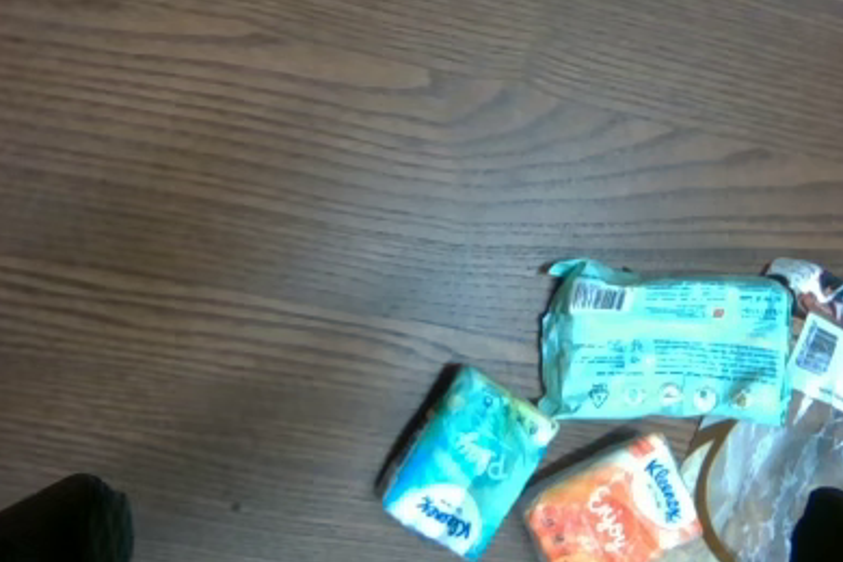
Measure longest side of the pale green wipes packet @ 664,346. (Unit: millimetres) around 115 mm
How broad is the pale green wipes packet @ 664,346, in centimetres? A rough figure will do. around 6 cm
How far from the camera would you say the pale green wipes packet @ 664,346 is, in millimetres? around 331 mm
